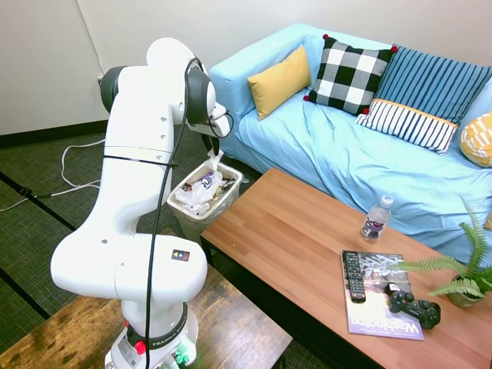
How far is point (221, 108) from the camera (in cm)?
105.4
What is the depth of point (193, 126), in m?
1.165
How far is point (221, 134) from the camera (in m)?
1.073
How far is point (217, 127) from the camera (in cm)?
106.4
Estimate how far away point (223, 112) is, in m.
1.056
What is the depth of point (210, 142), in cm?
118.6
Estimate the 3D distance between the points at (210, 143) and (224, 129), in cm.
14.1
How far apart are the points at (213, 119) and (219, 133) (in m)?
0.060
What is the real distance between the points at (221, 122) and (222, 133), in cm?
3.8
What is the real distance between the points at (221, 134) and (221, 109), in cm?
8.8
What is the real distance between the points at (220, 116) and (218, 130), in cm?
4.9
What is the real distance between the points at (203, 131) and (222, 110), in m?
0.130
